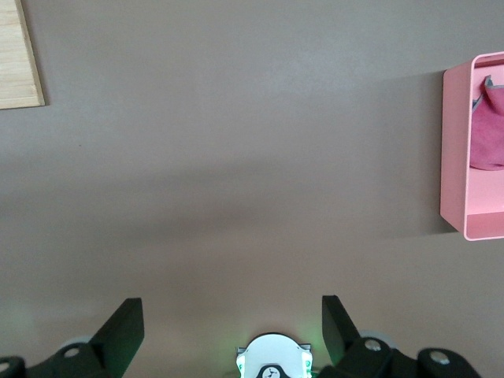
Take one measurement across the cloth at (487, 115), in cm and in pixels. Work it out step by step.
Real size: about 17.5 cm
Edge pixels: (487, 77), (487, 169)
Size in the image = 169 - 77 = 92 px
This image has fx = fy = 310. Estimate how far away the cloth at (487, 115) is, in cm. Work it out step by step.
Depth = focal length * real size / size in the image = 310 * 17.5 / 92 = 59.0 cm
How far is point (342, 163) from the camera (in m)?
0.64
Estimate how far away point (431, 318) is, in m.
0.71
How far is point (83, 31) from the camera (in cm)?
59.8
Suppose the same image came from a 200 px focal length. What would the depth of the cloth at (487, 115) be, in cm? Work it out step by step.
Depth = focal length * real size / size in the image = 200 * 17.5 / 92 = 38.0 cm
